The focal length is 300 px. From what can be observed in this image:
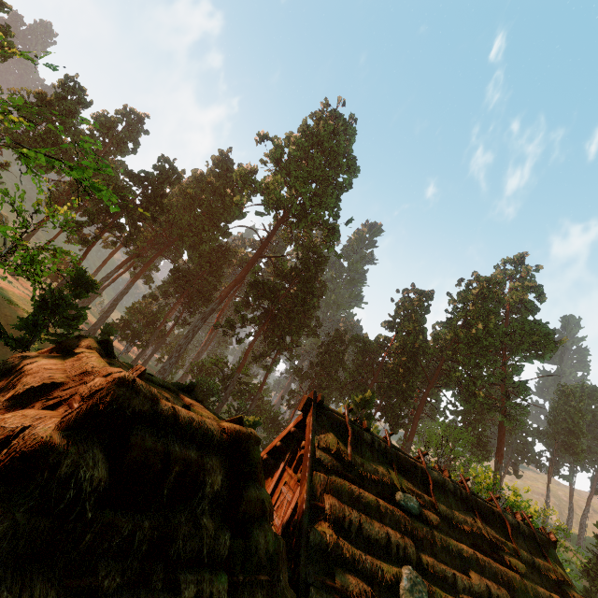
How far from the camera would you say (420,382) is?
55.4 meters

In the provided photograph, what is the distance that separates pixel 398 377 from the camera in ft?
156

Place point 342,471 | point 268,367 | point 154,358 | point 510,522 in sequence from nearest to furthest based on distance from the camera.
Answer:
point 342,471 → point 510,522 → point 268,367 → point 154,358

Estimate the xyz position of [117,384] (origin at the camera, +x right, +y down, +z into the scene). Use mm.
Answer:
(-2434, 1145, 4004)

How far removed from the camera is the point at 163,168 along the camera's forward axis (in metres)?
39.0

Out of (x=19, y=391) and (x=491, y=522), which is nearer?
(x=19, y=391)

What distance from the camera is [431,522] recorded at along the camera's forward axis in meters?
9.40

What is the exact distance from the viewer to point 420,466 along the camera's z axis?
11180 millimetres

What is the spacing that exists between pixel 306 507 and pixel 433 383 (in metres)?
47.1

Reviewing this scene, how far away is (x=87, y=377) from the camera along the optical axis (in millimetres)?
4215

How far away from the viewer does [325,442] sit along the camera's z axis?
31.0 ft

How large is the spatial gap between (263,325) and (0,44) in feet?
129

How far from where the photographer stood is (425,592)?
746 cm

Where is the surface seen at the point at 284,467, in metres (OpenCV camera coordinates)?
(-0.53, 6.17, 10.94)

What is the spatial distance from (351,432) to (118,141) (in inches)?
2047

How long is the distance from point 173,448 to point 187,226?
4939cm

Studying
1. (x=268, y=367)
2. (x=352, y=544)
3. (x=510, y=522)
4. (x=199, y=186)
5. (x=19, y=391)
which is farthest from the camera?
(x=199, y=186)

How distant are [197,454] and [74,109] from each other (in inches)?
1916

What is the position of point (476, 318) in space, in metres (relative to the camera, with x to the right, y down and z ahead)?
(29.58, 3.18, 49.69)

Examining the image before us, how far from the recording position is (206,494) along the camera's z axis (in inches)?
175

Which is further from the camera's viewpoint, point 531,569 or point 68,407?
point 531,569

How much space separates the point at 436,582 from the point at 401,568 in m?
1.42
